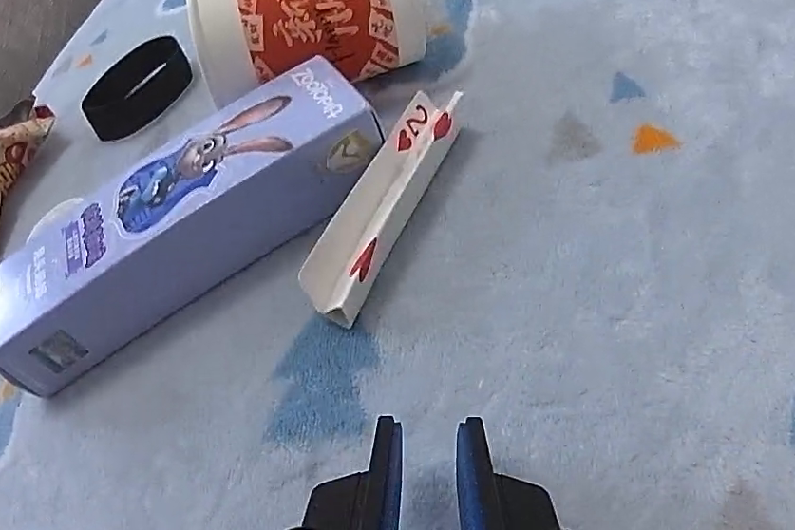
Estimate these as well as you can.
**Would a person facing the camera need to reach to their right to get the box at 179,233?**
yes

**After setting the jaws for the box at 179,233 and then reaching for the card at 388,199, is the jaw gap too narrow or too wide?**
too wide

